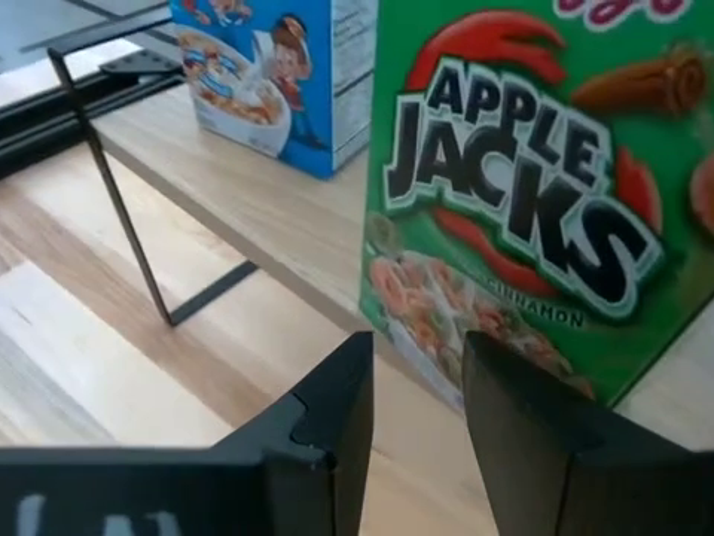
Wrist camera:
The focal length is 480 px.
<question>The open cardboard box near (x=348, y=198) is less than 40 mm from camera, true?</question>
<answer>I can't see the open cardboard box here.</answer>
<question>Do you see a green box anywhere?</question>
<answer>Yes</answer>
